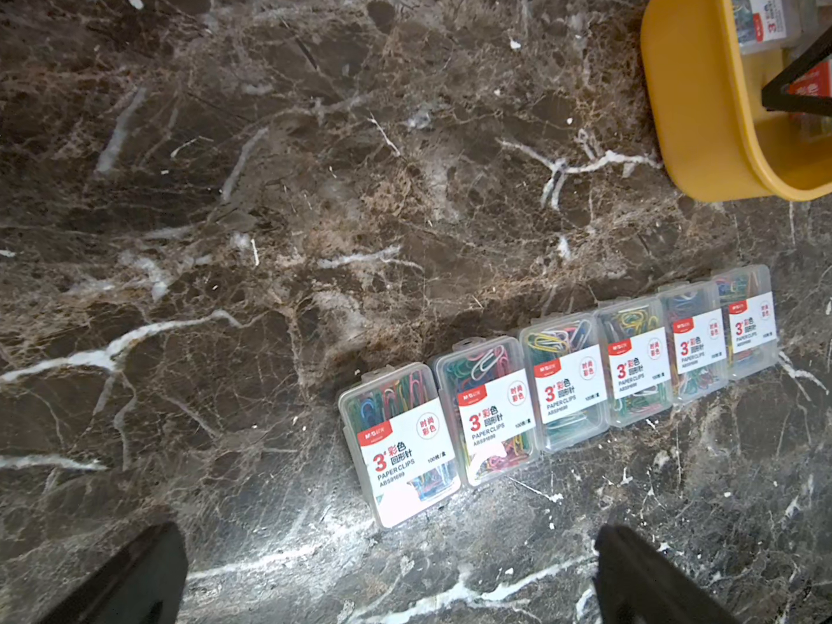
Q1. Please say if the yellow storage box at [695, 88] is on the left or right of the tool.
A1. It's right for the yellow storage box at [695, 88].

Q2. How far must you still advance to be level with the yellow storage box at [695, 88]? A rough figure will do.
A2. Approximately 9 in.

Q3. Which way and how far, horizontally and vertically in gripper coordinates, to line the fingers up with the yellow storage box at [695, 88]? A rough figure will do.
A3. Move the gripper 7 in right and 3 in up.

